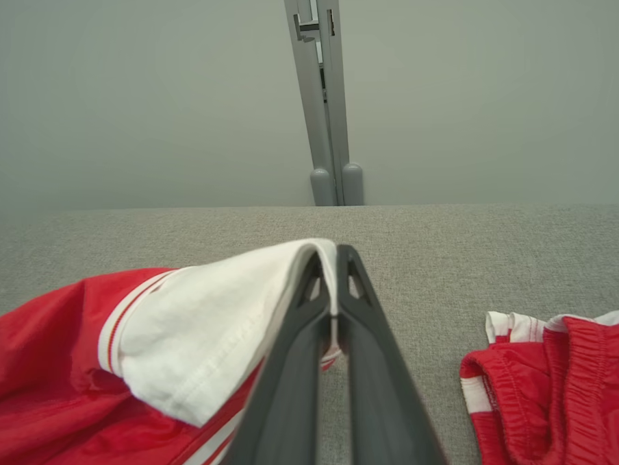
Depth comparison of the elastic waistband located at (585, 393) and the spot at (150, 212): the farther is the spot at (150, 212).
